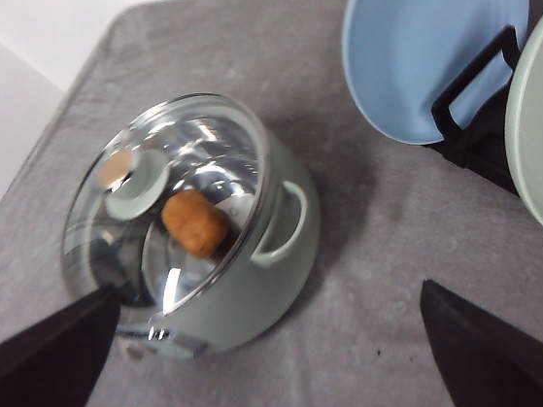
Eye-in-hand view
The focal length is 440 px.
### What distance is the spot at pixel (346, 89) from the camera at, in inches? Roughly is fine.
22 in

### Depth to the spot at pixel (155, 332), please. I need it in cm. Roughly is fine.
37 cm

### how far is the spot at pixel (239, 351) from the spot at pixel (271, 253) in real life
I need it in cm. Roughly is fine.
16 cm

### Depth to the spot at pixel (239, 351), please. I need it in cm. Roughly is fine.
46 cm

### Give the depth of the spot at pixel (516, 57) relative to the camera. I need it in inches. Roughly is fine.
16 in

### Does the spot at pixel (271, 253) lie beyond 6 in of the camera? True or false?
true

